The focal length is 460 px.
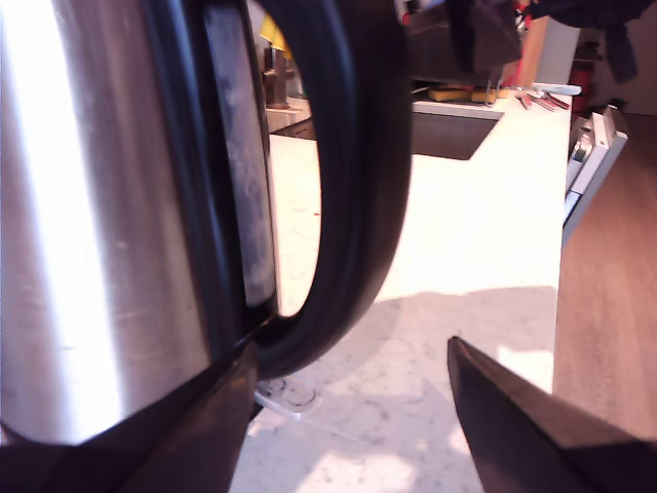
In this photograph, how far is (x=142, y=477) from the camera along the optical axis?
0.074 meters

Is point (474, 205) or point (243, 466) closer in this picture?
point (243, 466)

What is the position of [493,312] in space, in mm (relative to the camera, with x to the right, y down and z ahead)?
(109, 40, 331)

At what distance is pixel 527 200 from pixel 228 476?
49.9 centimetres

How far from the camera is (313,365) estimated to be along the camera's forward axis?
0.911ft

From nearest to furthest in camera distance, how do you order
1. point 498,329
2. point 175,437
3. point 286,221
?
1. point 175,437
2. point 498,329
3. point 286,221

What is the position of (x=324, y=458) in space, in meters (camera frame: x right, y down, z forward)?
(-0.007, 0.096, 0.220)

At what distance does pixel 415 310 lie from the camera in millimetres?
330

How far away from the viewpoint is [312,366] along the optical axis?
27.7 cm

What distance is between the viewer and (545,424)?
0.084 meters

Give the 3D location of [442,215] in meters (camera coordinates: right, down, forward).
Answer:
(0.108, -0.043, 0.487)

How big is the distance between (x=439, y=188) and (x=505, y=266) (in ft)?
0.646

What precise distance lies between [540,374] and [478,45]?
0.608 feet

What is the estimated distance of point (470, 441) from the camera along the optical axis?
0.376ft

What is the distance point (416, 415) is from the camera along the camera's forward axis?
0.245 m

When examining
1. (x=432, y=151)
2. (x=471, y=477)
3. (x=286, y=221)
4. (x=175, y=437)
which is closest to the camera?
(x=175, y=437)

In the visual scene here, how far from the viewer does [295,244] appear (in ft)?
1.389

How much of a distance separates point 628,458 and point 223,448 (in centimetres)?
7.9

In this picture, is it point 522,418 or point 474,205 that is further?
point 474,205

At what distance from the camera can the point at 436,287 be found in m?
0.360

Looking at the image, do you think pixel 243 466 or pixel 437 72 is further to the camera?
pixel 437 72

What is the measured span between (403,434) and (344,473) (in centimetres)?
3.7

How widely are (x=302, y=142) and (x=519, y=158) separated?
0.336 m
